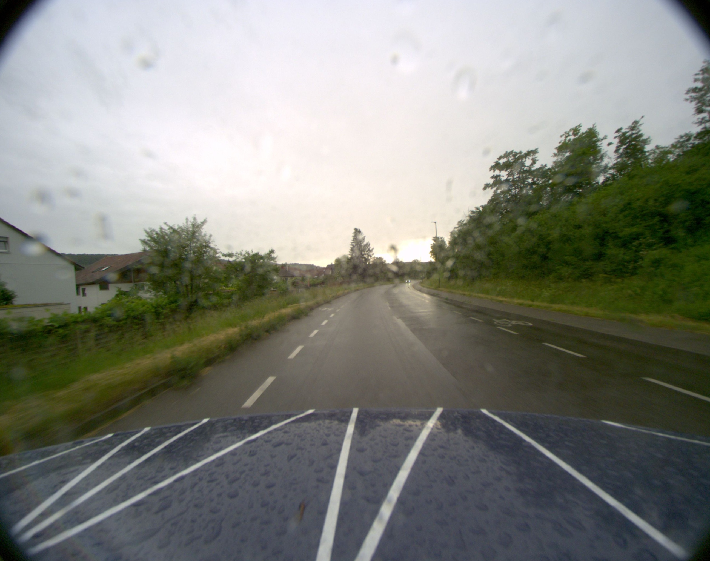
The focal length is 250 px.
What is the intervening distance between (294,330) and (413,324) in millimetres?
4311

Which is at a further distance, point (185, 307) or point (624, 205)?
point (185, 307)

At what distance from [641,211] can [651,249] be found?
1523 mm

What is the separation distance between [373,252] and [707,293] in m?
67.9

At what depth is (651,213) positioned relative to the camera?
30.7 ft

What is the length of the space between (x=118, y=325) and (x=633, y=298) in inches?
736

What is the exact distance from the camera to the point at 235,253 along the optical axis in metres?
15.3

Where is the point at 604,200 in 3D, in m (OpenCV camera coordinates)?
(11.79, -3.92, 11.84)

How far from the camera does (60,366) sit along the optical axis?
3336mm

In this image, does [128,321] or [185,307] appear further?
[185,307]

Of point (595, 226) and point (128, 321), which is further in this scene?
point (595, 226)

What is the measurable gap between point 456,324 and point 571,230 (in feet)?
31.2

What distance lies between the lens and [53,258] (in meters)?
19.1

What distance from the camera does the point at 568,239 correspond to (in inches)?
496

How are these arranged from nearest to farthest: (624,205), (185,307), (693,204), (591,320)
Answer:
1. (591,320)
2. (693,204)
3. (624,205)
4. (185,307)

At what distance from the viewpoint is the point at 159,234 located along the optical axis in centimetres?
1439

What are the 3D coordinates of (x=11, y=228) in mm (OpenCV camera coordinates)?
(-23747, -3784, 17179)

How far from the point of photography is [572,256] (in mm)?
11641

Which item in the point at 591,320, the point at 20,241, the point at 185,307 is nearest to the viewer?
the point at 591,320

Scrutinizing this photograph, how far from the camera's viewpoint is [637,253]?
940 cm

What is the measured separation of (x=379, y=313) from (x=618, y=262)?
378 inches

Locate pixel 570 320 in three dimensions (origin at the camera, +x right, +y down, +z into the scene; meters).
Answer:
(7.02, 1.22, 8.17)

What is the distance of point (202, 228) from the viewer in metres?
14.8
